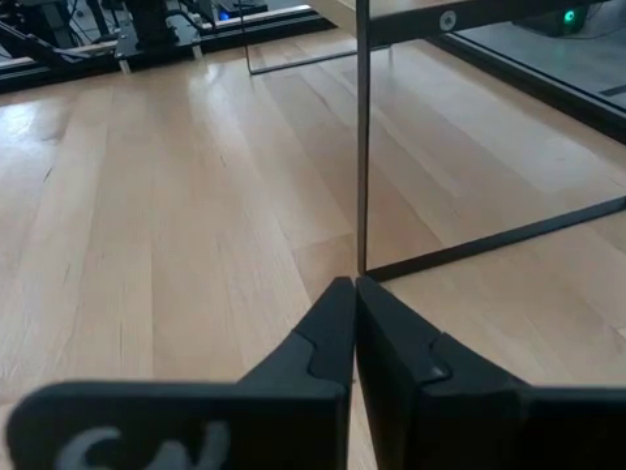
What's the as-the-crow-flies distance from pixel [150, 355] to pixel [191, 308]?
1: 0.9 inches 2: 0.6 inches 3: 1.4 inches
3
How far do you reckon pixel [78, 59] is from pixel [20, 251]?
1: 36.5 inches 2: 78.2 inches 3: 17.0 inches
3
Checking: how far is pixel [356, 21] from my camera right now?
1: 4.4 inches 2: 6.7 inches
2
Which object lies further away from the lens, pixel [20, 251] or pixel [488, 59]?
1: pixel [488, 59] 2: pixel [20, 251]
1
